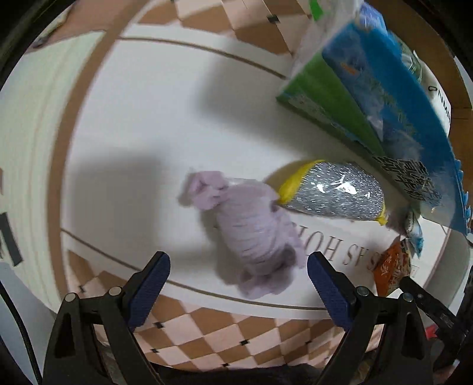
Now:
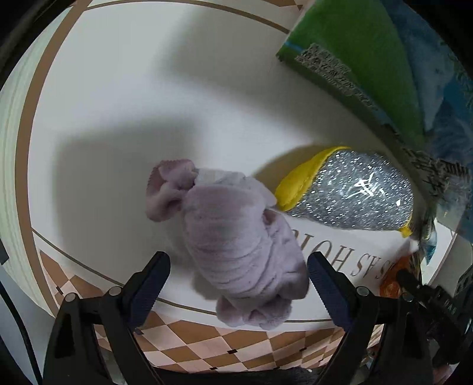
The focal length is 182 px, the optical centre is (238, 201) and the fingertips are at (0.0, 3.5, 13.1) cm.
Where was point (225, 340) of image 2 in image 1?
[239, 328]
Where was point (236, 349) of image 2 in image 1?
[248, 339]
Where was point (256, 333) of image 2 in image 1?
[266, 320]
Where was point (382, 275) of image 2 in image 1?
[373, 266]
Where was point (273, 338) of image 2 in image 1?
[281, 326]
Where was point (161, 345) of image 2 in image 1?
[179, 338]
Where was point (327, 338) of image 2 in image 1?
[330, 331]
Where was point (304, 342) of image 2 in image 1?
[309, 333]
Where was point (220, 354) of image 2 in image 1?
[233, 346]
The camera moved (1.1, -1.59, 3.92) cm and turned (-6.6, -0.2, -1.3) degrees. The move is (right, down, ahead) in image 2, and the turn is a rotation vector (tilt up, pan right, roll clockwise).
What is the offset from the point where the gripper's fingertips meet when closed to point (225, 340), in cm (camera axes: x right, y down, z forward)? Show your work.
Match in image 1: (239, 328)
Lens distortion: too large to triangulate
Depth by eye ~ 13.9 cm
Right of the camera ~ -1.2 cm
Down from the camera ~ 13.5 cm
From the fingertips = (right, down, depth) - fingertips = (-1.2, 13.5, 13.9) - (0.0, 3.5, 13.1) = (-1.2, 10.0, 0.8) cm
If I closed now, would that point be between the fingertips? no
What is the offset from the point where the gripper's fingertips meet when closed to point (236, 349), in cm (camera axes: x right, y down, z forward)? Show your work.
Match in image 1: (248, 339)
Lens distortion: too large to triangulate
Depth by eye ~ 14.8 cm
Right of the camera ~ -0.1 cm
Down from the camera ~ 16.0 cm
From the fingertips = (right, down, depth) - fingertips = (-0.1, 16.0, 14.8) - (0.0, 3.5, 13.1) = (-0.1, 12.5, 1.7) cm
If I closed now, would that point be between the fingertips? no
